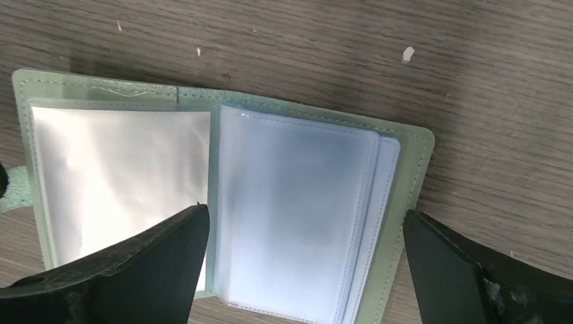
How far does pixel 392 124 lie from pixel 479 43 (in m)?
0.040

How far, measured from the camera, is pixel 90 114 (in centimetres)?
14.1

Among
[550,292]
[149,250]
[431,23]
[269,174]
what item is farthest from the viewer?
[269,174]

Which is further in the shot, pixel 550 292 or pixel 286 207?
pixel 286 207

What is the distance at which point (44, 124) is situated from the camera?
0.456 ft

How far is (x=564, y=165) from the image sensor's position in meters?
0.130

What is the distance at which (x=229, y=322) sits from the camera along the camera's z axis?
0.648 feet

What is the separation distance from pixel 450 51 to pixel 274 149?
73 mm

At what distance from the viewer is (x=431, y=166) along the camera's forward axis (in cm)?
14.3

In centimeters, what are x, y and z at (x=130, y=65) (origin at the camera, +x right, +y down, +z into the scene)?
(-6.5, -4.0, 16.0)

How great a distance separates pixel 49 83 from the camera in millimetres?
159

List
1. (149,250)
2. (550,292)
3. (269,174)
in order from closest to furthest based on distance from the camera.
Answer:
(550,292)
(149,250)
(269,174)

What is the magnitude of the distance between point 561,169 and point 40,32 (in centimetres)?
21.8

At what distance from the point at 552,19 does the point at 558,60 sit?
1.4 centimetres

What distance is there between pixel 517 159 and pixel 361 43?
2.90 inches

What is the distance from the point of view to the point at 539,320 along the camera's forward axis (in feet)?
0.194

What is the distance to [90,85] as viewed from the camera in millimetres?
151

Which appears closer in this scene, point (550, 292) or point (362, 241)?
point (550, 292)

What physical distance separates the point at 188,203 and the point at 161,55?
0.201 ft

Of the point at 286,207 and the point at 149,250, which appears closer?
the point at 149,250

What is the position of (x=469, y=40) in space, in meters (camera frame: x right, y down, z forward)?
(0.064, -0.042, 0.125)

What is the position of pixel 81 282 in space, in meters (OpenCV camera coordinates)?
(-0.042, 0.025, 0.076)

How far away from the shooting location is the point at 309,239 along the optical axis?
154mm
